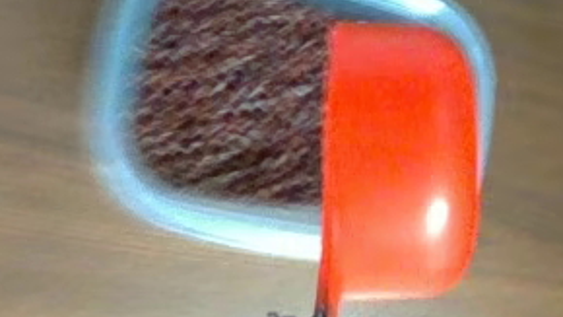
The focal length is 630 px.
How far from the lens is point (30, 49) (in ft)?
1.002

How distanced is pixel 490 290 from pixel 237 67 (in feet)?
0.651

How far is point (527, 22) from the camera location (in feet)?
1.195

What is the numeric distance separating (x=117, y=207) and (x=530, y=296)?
0.778 feet

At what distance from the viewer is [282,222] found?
0.255 meters

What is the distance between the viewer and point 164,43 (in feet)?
0.869

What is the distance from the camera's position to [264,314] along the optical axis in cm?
32.9

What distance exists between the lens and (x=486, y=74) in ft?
0.924

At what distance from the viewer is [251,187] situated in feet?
0.914

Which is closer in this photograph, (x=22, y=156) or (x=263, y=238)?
(x=263, y=238)

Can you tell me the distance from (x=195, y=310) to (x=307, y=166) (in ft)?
0.315

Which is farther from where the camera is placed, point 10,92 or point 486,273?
point 486,273

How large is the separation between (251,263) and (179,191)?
9.1 centimetres

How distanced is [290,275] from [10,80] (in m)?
0.166

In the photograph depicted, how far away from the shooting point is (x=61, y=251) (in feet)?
1.012

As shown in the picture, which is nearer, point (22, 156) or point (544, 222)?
point (22, 156)

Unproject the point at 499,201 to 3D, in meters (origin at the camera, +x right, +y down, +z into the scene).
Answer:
(0.127, 0.025, 0.359)

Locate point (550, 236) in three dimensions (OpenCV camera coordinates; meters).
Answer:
(0.160, 0.046, 0.366)

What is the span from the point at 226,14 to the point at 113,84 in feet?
0.194

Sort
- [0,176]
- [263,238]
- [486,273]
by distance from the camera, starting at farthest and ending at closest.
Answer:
[486,273]
[0,176]
[263,238]

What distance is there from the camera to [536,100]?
36.5cm

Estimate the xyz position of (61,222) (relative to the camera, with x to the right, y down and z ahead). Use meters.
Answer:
(-0.103, 0.030, 0.308)

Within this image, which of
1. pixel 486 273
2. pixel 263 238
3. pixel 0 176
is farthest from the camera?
pixel 486 273
